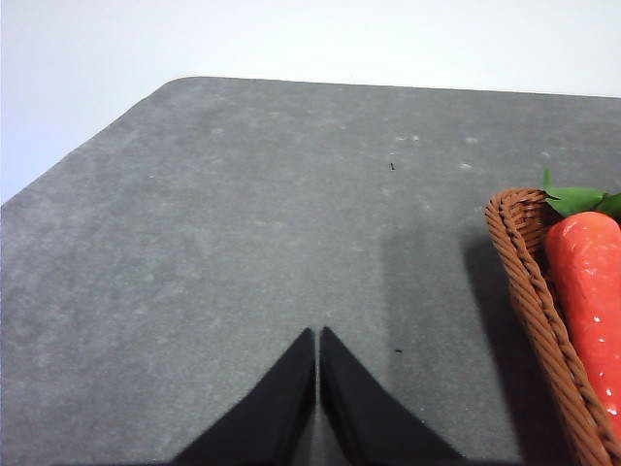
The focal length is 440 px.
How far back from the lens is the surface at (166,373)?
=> I'd estimate 252 millimetres.
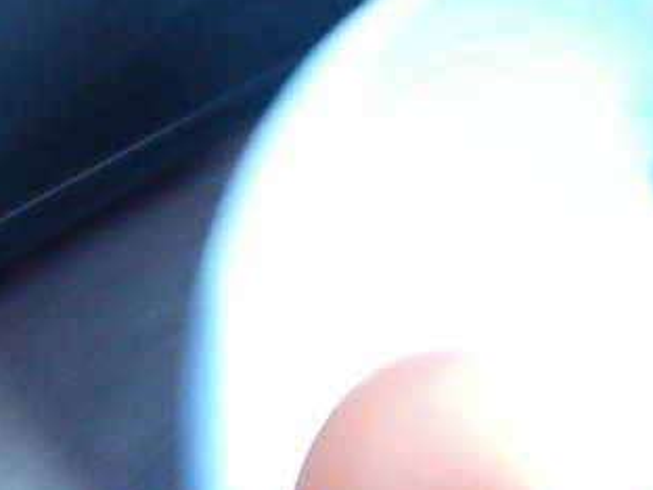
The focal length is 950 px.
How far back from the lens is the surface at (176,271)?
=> I'd estimate 287 millimetres.
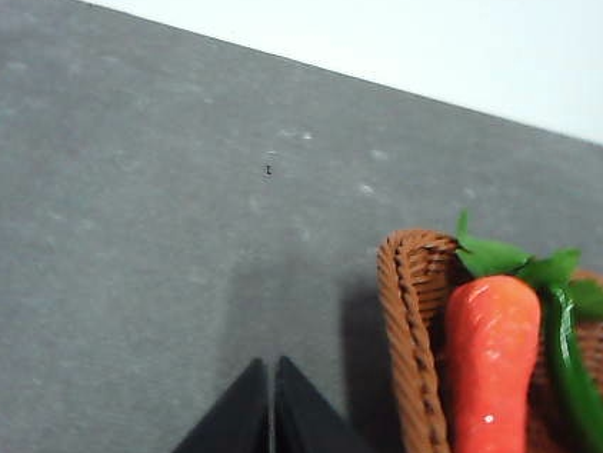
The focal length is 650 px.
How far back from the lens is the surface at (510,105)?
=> I'd estimate 757 millimetres.
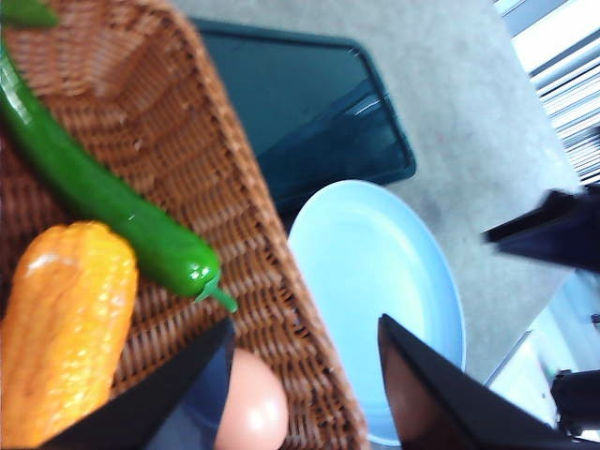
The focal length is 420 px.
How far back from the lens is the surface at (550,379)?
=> I'd estimate 502 millimetres.
